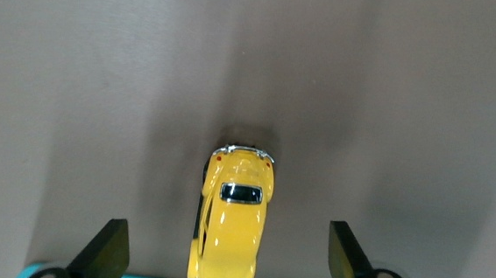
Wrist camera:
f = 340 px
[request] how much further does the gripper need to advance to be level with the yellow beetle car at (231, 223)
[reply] I'd say 2.8 cm.
